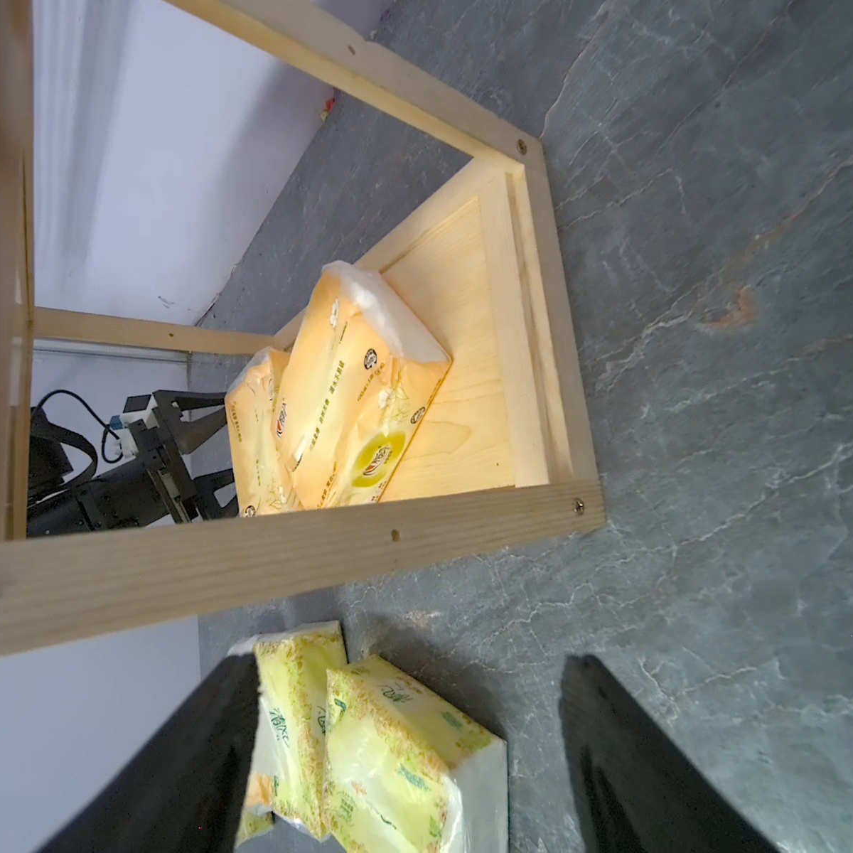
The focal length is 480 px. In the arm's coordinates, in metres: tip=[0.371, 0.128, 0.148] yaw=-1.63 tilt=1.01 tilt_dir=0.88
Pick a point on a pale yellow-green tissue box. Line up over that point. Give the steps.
Pale yellow-green tissue box: pixel (417, 789)
Spot straight below the gripper: (711, 581)
Error right in the image: about -0.125 m
Error up in the image: about -0.119 m
Image right, in the arm's axes = (cos(yaw), sin(yaw)) = (cos(-1.63), sin(-1.63)) = (-0.059, -0.998)
Image up, in the arm's axes = (-sin(yaw), cos(yaw)) = (0.998, -0.059)
Move = error right * image right + error up * image up = -0.125 * (-0.059, -0.998) + (-0.119) * (0.998, -0.059) = (-0.111, 0.132) m
New position = tip + move = (0.371, 0.128) + (-0.111, 0.132) = (0.260, 0.260) m
Length of the move = sqrt((-0.111)^2 + 0.132^2) = 0.172 m
Lined up to begin with (within 0.02 m)? 0.172 >= 0.02, so no
